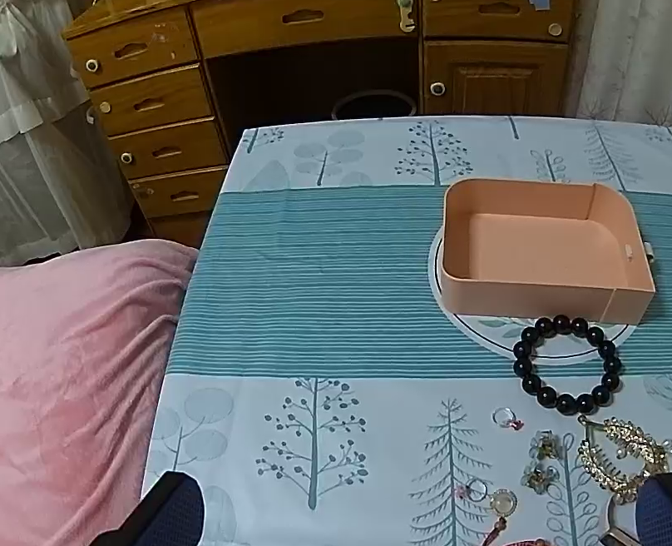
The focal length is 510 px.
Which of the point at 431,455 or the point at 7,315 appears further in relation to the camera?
the point at 7,315

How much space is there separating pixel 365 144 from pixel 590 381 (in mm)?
373

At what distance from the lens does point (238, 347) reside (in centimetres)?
43.3

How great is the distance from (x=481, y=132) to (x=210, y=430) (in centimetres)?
44.7

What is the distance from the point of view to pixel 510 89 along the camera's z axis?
1.099 m

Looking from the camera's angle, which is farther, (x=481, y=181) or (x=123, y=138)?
(x=123, y=138)

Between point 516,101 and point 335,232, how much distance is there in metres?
0.836

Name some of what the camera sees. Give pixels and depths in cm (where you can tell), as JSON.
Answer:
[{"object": "black bead bracelet", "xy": [568, 364]}, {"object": "wooden desk", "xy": [327, 18], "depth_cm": 100.9}, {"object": "tree-print cloth", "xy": [335, 476], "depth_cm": 34.7}, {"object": "empty pink box", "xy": [547, 251], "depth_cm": 44.8}]

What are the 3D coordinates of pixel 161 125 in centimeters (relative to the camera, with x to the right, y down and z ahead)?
(-45.5, -38.4, 123.3)

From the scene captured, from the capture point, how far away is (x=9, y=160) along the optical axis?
3.801 ft

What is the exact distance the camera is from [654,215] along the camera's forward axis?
463 mm

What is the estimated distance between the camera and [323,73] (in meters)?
1.483

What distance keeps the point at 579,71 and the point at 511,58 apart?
15.8 centimetres

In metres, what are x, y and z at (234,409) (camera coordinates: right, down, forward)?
(-0.083, 0.107, 0.395)

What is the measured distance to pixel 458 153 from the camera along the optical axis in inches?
22.16

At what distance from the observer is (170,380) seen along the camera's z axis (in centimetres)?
42.2

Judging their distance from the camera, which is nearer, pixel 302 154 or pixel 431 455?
pixel 431 455

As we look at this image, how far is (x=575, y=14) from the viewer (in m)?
0.931
